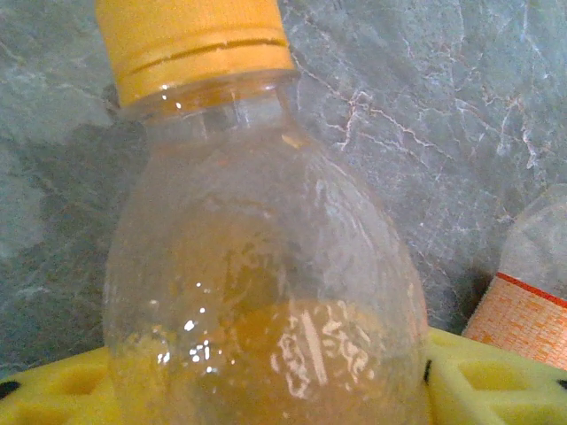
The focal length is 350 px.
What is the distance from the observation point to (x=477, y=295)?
0.16 metres

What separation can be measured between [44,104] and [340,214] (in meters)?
0.07

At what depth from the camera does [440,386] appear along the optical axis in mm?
60

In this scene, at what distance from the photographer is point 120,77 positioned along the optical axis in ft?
0.23

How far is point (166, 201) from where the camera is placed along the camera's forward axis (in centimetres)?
6.7

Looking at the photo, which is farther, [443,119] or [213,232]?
[443,119]

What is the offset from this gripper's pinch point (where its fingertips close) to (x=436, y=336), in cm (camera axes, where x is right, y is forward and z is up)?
(3.5, -1.3, 0.6)

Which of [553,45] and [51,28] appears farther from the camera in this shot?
[553,45]

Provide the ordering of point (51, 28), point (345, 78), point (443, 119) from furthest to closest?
point (443, 119), point (345, 78), point (51, 28)

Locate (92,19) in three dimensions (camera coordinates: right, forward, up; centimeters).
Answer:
(-4.4, 8.2, 4.6)

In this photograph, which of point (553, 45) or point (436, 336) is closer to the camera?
point (436, 336)

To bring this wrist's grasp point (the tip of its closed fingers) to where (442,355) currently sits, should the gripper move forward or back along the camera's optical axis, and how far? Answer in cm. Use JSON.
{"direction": "back", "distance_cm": 2.3}

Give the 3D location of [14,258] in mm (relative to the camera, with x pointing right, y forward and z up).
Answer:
(-62, 81, -10)

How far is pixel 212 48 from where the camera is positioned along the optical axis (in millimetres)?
64

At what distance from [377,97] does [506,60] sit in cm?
7.5

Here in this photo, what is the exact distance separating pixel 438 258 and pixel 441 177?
0.112 ft

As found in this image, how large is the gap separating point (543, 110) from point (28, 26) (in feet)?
0.67

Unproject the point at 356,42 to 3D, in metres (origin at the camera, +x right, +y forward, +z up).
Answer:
(0.026, 0.115, 0.057)

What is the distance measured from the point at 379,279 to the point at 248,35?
52 millimetres

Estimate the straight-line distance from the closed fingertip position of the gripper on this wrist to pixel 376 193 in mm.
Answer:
63

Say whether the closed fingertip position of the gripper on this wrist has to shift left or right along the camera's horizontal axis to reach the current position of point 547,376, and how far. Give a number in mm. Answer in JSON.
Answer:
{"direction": "right", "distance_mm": 47}

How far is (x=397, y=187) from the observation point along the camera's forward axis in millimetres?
131

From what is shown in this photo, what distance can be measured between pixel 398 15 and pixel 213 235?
11.0cm

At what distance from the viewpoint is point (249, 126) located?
0.227 ft

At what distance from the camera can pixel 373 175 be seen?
0.410 feet

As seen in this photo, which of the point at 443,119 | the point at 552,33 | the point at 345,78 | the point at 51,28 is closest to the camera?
the point at 51,28

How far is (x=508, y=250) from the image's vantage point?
16.5cm
